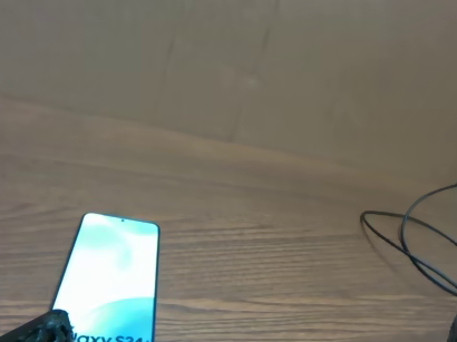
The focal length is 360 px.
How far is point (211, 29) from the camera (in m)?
0.552
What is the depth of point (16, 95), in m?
0.511
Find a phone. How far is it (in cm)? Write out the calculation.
Location: (107, 290)
Opposite edges: (59, 286), (156, 291)
Span in the image = sqrt((156 - 59)^2 + (291 - 286)^2) = 97 px
Real span: about 7.3 cm
Distance from the camera = focal length * real span / span in the image = 360 * 7.3 / 97 = 27.1 cm
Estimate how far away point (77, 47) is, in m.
0.504
